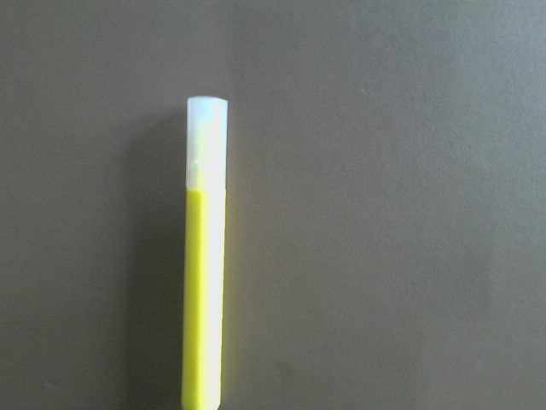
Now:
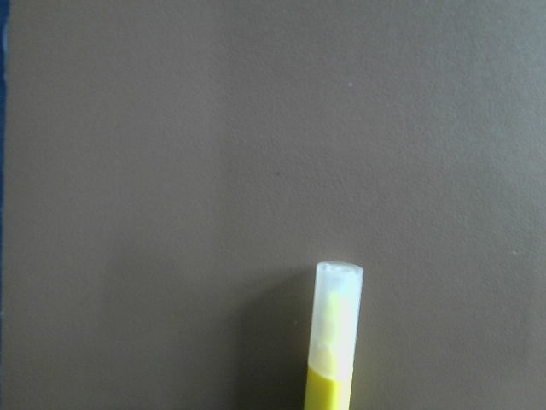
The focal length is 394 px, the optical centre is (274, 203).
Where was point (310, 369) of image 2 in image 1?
[187, 191]
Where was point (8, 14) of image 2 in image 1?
out of view
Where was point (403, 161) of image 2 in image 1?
[261, 11]
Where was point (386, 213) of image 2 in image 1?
[249, 58]
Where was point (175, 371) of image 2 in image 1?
[72, 205]
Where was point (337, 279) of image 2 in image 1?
[205, 108]
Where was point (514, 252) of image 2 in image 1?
[363, 90]
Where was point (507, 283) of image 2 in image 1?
[359, 118]
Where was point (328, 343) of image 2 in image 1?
[197, 162]
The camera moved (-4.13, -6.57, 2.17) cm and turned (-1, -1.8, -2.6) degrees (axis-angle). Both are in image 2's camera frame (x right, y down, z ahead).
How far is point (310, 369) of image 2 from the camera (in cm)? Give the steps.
Same point in image 1: (187, 191)
Lens distortion: small
Without the rotation = (187, 191) rotated by (1, 1.8, 2.6) degrees = (201, 181)
Shift in y = 181 - 369 = -188 px
Pixels from centre = 181 - 203 = -22 px
Depth = (focal length × move down - pixels from centre × move ahead) / shift = (394 × (-6.57) - (-22) × 2.17) / (-188) = (-2588.58 - (-47.74)) / (-188) = -2540.84 / (-188) = 13.5 cm
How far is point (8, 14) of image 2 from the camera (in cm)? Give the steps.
Same point in image 1: out of view, so can't triangulate
Estimated depth ≈ 12.5 cm
